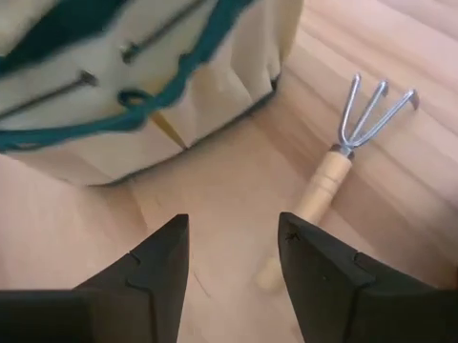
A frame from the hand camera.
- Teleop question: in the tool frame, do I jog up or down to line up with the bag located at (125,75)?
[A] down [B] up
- [B] up
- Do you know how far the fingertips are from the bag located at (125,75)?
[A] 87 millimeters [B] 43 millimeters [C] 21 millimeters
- [A] 87 millimeters
